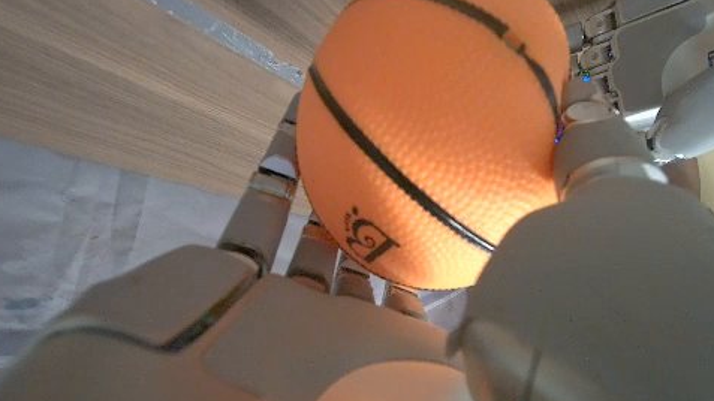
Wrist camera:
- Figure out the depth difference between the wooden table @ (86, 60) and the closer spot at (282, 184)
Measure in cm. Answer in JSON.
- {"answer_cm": 18.0}
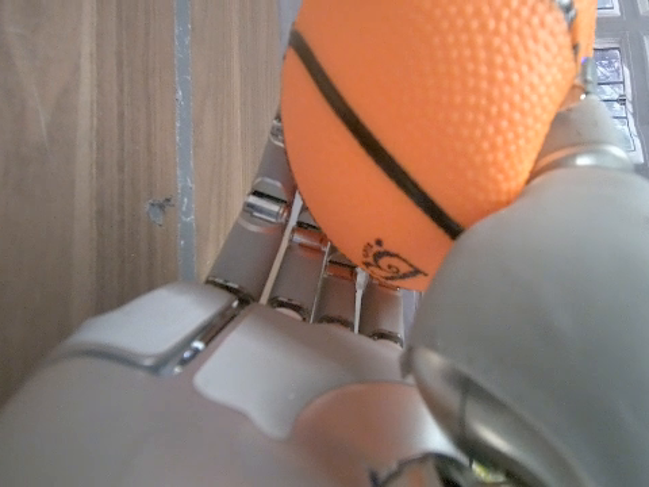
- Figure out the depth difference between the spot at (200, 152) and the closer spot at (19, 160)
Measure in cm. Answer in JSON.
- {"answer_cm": 13.2}
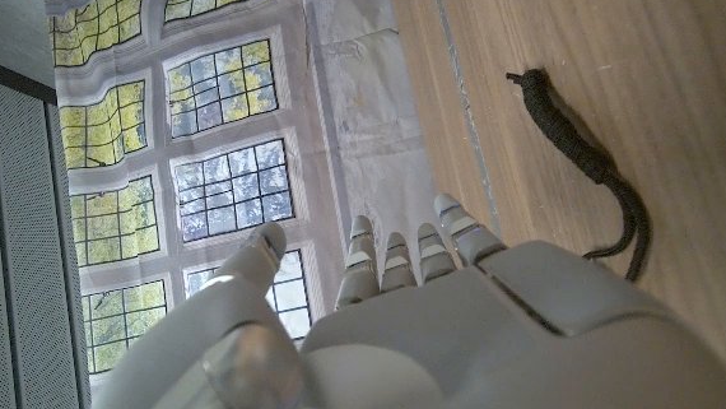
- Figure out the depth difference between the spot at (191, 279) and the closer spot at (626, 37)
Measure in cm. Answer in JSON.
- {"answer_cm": 47.1}
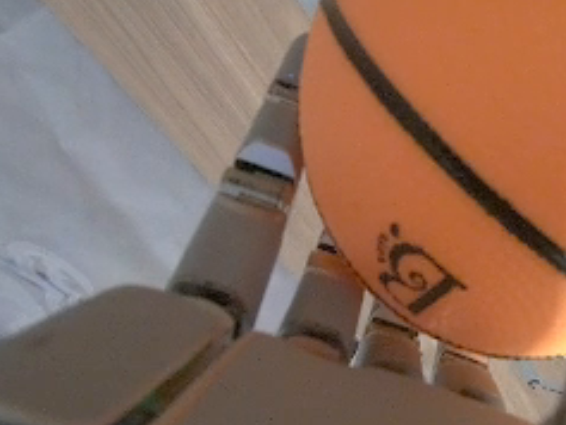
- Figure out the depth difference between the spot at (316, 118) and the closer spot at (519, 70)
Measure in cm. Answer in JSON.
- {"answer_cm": 2.9}
